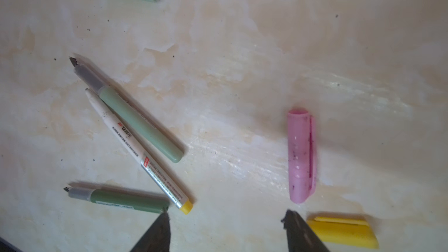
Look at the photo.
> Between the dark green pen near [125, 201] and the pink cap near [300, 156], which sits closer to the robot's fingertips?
the pink cap
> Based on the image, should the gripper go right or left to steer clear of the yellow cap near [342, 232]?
left
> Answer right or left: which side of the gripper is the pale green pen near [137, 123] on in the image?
left
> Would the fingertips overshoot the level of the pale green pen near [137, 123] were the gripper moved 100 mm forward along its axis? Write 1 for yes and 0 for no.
1
